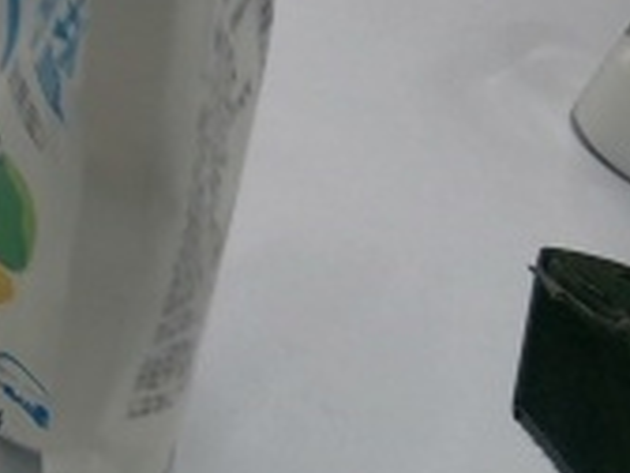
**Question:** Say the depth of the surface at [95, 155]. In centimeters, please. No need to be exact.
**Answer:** 10 cm

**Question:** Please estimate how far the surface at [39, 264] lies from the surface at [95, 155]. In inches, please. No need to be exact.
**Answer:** 1 in

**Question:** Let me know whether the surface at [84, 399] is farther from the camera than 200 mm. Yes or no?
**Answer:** no

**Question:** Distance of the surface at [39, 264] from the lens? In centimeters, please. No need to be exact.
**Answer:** 12 cm

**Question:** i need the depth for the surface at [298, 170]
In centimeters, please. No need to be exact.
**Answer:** 29 cm

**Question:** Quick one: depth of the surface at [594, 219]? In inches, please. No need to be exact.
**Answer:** 13 in

